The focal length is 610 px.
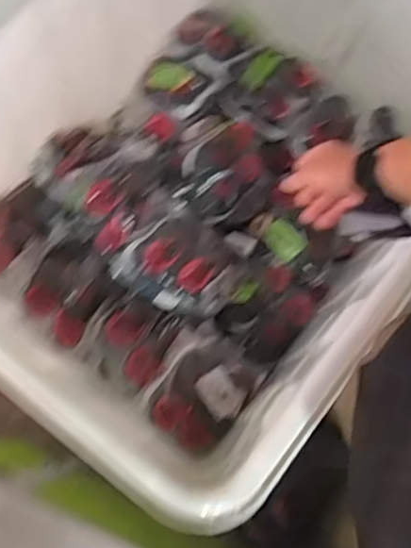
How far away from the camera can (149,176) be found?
3.862 feet

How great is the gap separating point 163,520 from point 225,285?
0.524 metres

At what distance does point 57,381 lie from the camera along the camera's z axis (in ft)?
2.606

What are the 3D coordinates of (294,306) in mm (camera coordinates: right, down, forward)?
(178, 64, 1220)

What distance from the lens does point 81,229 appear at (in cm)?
116.6

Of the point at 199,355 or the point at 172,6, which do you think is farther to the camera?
the point at 172,6

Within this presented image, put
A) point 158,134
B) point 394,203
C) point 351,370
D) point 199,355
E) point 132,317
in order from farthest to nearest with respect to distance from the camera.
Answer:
point 158,134 > point 132,317 > point 199,355 > point 351,370 > point 394,203

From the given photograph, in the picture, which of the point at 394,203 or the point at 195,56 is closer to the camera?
the point at 394,203

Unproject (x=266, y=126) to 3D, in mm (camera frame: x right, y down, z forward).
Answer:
(130, -318, 1312)

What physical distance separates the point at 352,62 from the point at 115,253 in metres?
0.636

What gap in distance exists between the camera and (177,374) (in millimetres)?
988

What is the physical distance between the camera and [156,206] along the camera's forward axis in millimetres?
1161

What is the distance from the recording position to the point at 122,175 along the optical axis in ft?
3.780

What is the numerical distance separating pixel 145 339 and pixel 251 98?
1.888 ft

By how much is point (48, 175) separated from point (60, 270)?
20.0 cm

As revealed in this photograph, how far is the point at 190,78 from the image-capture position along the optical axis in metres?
1.274

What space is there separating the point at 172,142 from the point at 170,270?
0.302 m

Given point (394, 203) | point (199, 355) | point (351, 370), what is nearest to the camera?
point (394, 203)

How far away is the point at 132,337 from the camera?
1.087 m

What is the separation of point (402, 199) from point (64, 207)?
729mm

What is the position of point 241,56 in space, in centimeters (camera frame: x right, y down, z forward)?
(8.0, -48.8, 135.7)

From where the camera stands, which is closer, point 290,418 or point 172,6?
point 290,418

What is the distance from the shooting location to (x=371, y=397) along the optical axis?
558mm
